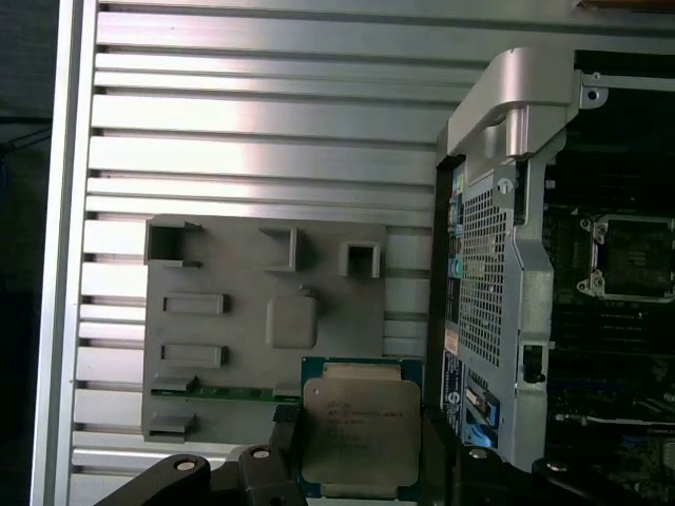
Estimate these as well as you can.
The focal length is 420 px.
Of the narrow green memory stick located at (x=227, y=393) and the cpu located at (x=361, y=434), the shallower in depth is the cpu.
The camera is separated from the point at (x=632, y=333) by 364 mm.
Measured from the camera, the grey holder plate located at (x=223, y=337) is 382 mm away.
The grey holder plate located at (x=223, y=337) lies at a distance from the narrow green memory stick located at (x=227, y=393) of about 49 mm.
